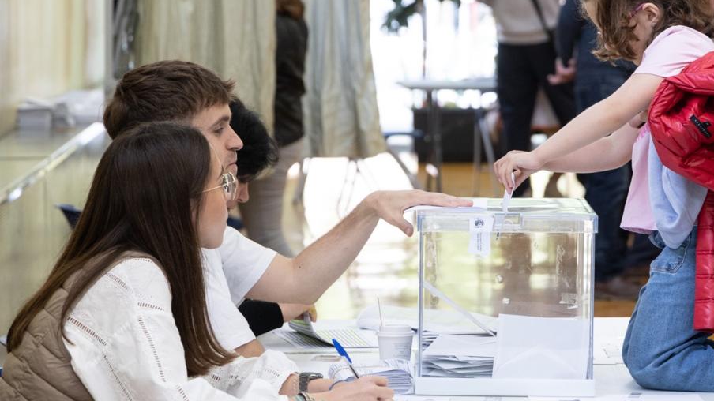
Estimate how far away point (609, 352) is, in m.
5.155
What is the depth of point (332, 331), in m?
5.367
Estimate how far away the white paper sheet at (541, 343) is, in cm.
484.3
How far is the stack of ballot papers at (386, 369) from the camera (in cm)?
490.9
